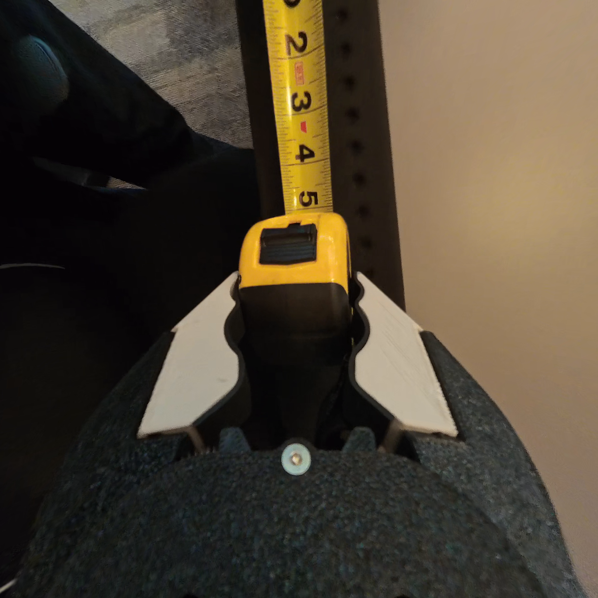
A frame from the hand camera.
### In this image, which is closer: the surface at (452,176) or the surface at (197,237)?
The surface at (452,176).

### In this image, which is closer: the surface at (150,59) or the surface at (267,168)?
The surface at (267,168).

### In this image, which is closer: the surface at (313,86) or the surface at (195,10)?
The surface at (313,86).

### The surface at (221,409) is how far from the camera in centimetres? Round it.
7 cm.

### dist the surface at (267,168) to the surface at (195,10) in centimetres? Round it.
119 cm.

